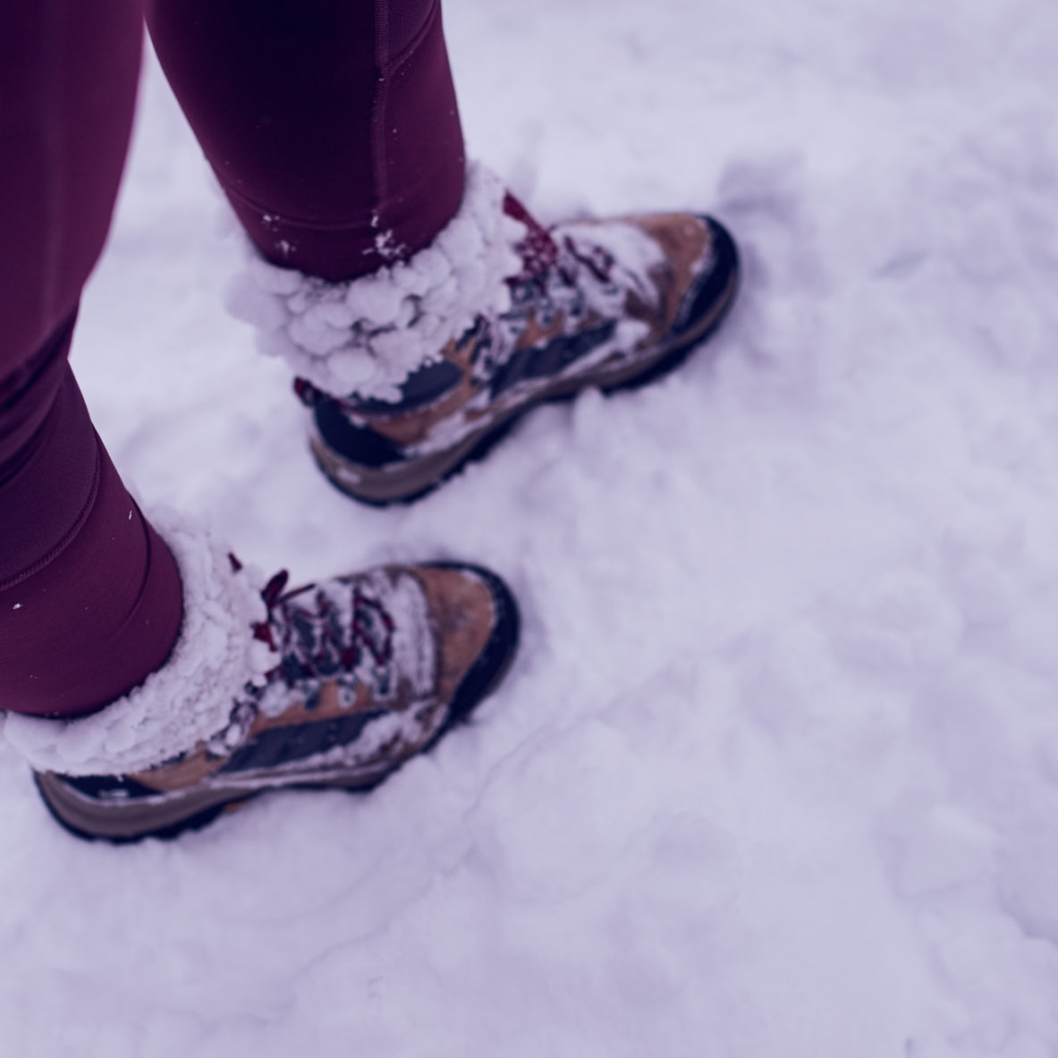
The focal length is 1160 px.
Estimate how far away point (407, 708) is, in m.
0.638
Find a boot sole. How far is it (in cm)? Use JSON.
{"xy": [352, 782], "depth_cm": 65.6}
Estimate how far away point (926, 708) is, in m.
0.621
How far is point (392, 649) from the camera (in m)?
0.634
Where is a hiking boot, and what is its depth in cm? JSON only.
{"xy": [486, 335], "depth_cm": 63.7}
